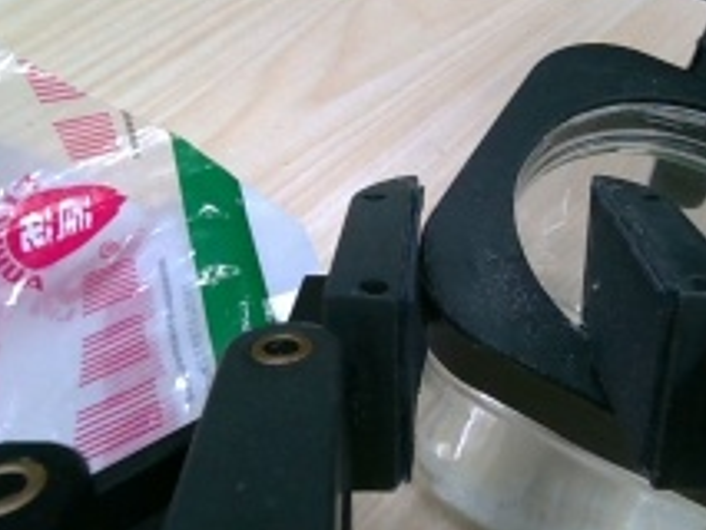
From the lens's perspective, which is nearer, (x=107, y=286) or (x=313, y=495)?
(x=313, y=495)

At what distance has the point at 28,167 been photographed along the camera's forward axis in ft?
0.52

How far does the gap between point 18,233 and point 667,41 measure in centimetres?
23.2

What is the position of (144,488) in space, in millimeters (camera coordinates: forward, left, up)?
(72, 19, -21)

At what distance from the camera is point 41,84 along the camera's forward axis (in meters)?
0.15

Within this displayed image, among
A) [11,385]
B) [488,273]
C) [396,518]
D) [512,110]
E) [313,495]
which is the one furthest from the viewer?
[396,518]

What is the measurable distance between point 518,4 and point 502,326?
219 millimetres

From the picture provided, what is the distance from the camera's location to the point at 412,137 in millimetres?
233

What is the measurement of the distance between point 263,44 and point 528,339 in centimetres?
19.8

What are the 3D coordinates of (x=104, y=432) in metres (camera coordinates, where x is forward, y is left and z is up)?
(0.129, 0.041, -0.028)

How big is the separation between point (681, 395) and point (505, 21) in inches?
8.75

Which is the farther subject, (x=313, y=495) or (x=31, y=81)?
(x=31, y=81)

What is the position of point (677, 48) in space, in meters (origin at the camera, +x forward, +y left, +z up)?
(0.260, -0.125, 0.084)

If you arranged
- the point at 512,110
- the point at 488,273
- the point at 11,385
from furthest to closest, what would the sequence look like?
the point at 11,385
the point at 512,110
the point at 488,273

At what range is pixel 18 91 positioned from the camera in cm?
15.2

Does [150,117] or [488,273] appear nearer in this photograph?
[488,273]

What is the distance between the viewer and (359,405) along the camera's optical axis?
82 millimetres

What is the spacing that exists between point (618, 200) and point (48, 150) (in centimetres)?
11.7

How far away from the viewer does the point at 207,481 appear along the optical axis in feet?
0.19

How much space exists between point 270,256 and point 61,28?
0.554ft

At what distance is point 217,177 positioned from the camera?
15.5cm

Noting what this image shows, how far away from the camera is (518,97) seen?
0.384 ft

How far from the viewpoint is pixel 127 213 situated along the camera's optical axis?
0.492ft
